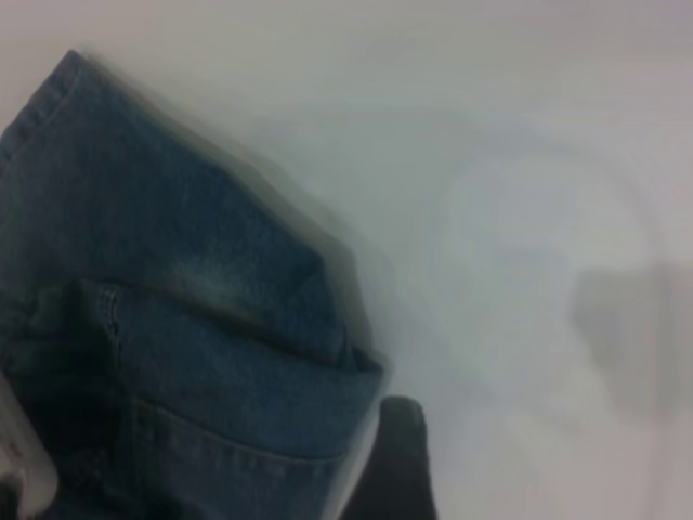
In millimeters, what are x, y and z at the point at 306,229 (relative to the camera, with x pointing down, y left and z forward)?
(-19, 17, 329)

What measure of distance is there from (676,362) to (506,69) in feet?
0.46

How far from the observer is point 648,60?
0.27m

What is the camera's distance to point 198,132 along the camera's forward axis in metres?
0.36

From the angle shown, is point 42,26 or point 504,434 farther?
point 42,26

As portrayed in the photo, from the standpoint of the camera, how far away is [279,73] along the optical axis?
1.097 feet

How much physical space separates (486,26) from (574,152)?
68 millimetres

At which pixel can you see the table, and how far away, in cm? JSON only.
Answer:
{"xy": [520, 161], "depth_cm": 28.6}

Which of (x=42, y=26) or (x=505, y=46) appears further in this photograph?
(x=42, y=26)

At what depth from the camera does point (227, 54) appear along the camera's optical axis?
348 millimetres

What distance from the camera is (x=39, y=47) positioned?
0.40 m

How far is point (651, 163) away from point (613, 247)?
0.04 m

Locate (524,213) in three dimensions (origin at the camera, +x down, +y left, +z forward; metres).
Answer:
(-0.023, -0.079, 0.285)

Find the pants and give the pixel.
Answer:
[164, 271]

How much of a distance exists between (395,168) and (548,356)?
10.9cm

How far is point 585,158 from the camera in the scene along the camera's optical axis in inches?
10.82

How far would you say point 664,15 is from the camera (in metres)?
0.26

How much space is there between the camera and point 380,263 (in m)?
0.31
